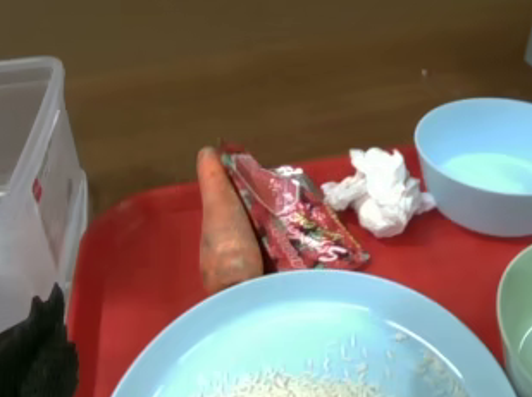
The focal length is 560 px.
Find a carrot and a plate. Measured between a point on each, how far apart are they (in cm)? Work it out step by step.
Carrot: pixel (231, 263), depth ~ 30.6 cm
Plate: pixel (334, 323), depth ~ 30.2 cm
Gap across the image ~ 6.5 cm
Depth gap = 30.6 - 30.2 = 0.4 cm
Total distance = sqrt(gap across the image**2 + depth gap**2) = sqrt(6.5**2 + 0.4**2) = 6.5 cm
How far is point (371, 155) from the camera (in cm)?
36.5
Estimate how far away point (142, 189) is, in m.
0.42
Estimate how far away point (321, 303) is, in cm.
30.9
